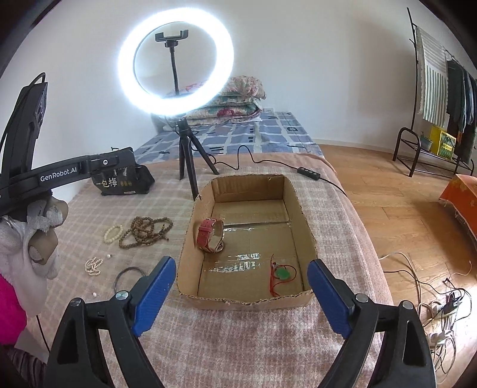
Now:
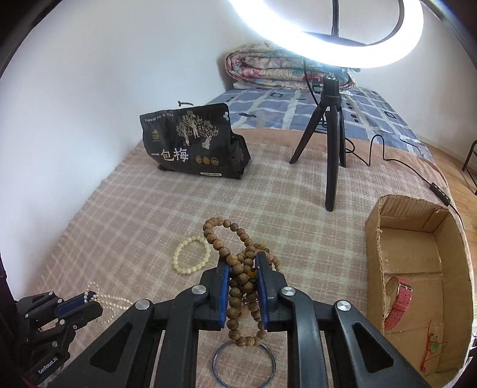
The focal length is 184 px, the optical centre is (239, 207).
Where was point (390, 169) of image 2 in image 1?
[255, 167]
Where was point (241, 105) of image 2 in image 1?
[163, 145]
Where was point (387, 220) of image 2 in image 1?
[228, 196]
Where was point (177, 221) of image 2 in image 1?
[108, 219]
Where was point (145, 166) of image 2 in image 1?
[92, 194]
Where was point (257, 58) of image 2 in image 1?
hidden
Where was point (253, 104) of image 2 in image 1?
[172, 143]
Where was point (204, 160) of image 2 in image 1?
[124, 183]
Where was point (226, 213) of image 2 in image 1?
[133, 211]
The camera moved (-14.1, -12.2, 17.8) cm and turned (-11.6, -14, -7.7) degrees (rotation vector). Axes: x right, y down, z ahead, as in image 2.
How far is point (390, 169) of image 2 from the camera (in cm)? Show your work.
Match in image 1: (255, 167)
Lens distortion: too large to triangulate
Depth ≈ 30.4 cm
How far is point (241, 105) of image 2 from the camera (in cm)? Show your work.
Match in image 1: (163, 145)
Lens distortion: too large to triangulate
Depth ≈ 70.1 cm
